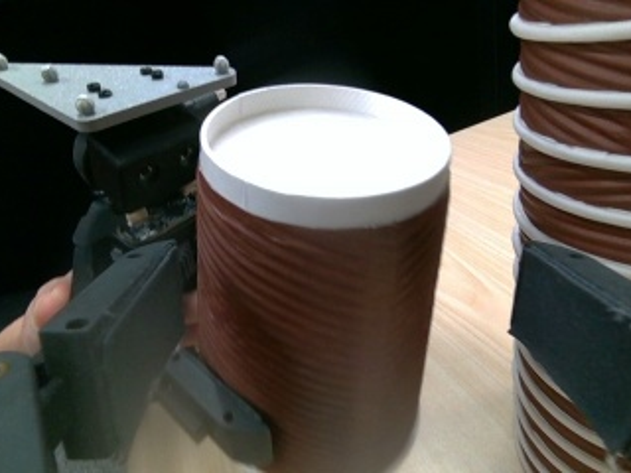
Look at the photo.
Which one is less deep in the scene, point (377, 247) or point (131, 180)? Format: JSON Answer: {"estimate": "point (377, 247)"}
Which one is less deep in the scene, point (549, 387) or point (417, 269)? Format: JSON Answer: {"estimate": "point (417, 269)"}
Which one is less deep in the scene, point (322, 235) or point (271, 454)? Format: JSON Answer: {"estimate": "point (322, 235)"}
